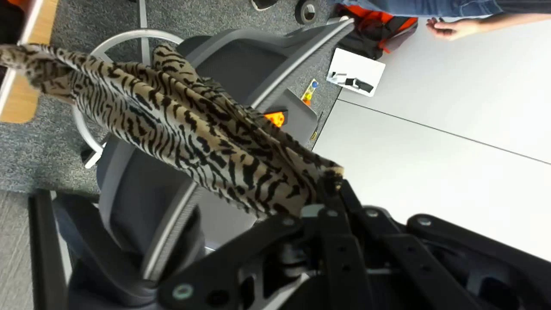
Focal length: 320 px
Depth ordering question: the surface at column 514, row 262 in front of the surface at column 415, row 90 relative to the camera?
yes
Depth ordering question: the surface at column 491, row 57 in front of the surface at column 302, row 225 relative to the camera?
no
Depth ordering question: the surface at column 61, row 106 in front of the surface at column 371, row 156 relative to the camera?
yes
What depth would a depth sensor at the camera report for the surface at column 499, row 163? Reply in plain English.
The estimated depth of the surface at column 499, row 163 from the camera is 1.39 m.
